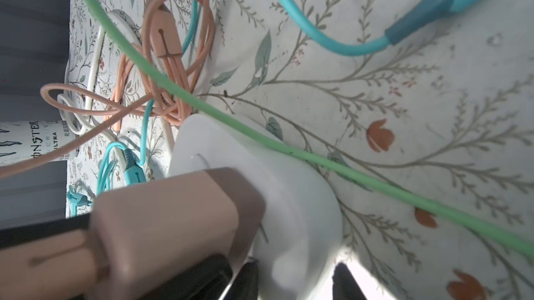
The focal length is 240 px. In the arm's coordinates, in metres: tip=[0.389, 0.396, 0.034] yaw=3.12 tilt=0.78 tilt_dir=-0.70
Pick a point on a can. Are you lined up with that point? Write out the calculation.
Can: at (12, 145)
Where the gripper would land, going straight down: (294, 275)
Offset right in the image ≈ -0.426 m
Offset up in the image ≈ 0.038 m
Image right, in the arm's axes = (cos(yaw), sin(yaw)) = (cos(3.12), sin(3.12)) = (-1.000, 0.022)
Image up, in the arm's axes = (-sin(yaw), cos(yaw)) = (-0.022, -1.000)
Move = offset right × image right + offset up × image up = -0.426 × (-1.000, 0.022) + 0.038 × (-0.022, -1.000) = (0.425, -0.047) m
Goal = tip + move = (0.389, 0.396) + (0.425, -0.047) = (0.814, 0.349) m
Distance to move = √(0.425² + (-0.047)²) = 0.428 m
Lined up (within 0.02 m)? 0.428 ≥ 0.02, so no
